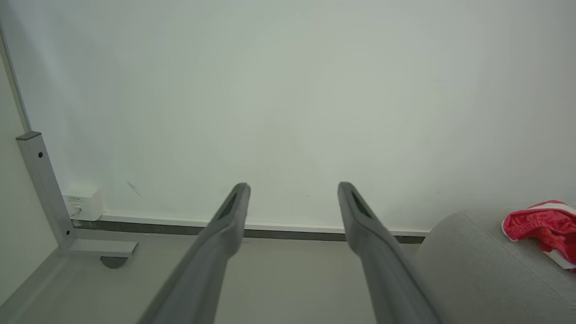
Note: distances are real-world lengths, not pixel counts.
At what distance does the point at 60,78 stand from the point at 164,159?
12.20 inches

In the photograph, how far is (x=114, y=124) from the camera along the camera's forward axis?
0.573 meters

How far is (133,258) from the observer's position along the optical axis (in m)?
0.645

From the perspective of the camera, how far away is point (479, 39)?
1.864 feet

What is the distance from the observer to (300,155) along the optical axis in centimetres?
67.4

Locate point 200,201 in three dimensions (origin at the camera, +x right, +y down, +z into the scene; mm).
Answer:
(-287, 95, 711)

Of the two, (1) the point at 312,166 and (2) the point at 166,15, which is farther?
(1) the point at 312,166

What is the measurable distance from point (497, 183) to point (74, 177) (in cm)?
146.1

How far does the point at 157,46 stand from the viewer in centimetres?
50.5

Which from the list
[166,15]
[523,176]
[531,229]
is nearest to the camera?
[531,229]

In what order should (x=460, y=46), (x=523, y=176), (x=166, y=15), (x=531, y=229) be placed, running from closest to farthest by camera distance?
1. (x=531, y=229)
2. (x=166, y=15)
3. (x=460, y=46)
4. (x=523, y=176)

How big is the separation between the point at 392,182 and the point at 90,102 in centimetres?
92.6

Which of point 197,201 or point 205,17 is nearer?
point 205,17

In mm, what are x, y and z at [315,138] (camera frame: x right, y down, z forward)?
(80, -101, 655)

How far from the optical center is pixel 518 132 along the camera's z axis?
71.2 cm

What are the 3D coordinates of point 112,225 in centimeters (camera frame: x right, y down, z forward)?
(-57.5, 17.2, 69.5)

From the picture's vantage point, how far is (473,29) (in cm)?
55.5

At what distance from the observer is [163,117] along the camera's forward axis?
0.579m

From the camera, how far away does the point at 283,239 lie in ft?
2.699

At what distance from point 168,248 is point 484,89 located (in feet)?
3.626

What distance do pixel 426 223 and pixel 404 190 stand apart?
219 millimetres

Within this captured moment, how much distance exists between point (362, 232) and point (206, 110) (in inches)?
23.35
